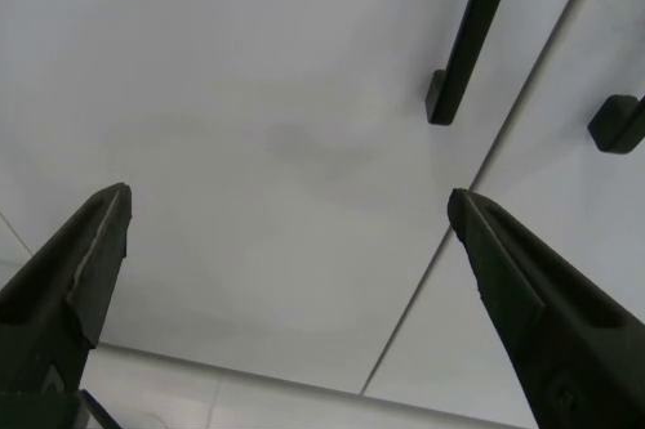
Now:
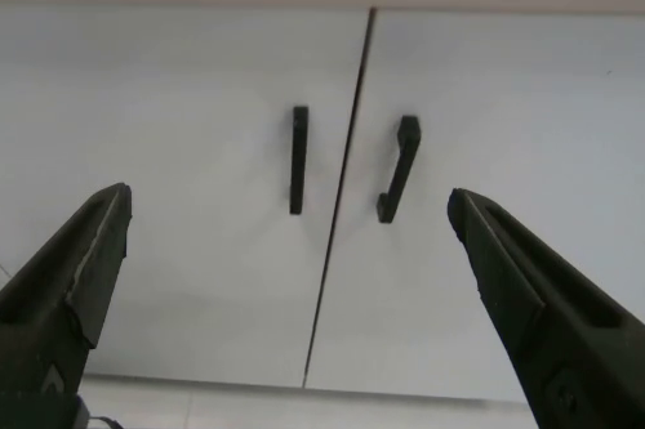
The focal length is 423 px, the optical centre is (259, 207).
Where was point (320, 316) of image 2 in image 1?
[412, 301]
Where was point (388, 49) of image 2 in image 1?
out of view
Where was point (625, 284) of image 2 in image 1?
out of view
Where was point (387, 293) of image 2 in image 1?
hidden
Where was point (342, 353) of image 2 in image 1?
[427, 356]
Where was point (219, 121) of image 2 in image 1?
out of view
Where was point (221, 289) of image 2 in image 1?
[273, 247]
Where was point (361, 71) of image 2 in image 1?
out of view
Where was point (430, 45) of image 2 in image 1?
out of view
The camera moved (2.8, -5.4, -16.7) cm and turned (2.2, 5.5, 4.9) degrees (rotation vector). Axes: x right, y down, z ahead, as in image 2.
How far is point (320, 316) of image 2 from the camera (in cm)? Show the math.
Match in image 1: (412, 301)
Lens distortion: small
With the camera's turn undone = (412, 301) rotated by (-2.2, -5.5, -4.9) degrees = (377, 304)
Shift in x = 377 - 320 = 57 px
Pixels from centre = 377 - 259 = 118 px
Depth = (focal length * move right - pixels from centre * move ahead) / shift = (423 * 2.8 - 118 * (-16.7)) / 57 = (1184.4 - (-1970.6)) / 57 = 3155 / 57 = 55.4 cm
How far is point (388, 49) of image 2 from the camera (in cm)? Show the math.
Match in image 1: out of view, so can't triangulate
Estimated depth ~ 27.2 cm
